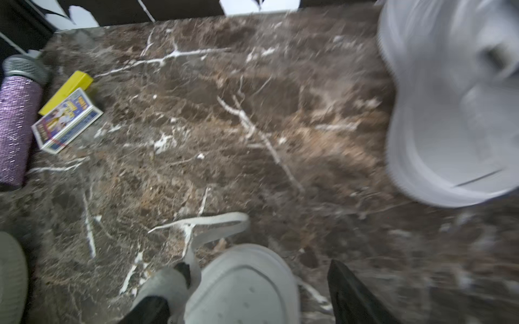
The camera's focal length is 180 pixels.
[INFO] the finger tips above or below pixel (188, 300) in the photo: above
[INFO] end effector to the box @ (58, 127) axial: 198 mm
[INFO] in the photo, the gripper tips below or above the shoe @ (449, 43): below
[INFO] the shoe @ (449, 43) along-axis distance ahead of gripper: 70 mm
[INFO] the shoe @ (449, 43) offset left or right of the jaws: right 117 mm
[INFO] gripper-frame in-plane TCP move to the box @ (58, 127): left 294 mm, up 17 mm
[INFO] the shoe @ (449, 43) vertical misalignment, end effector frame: up 101 mm
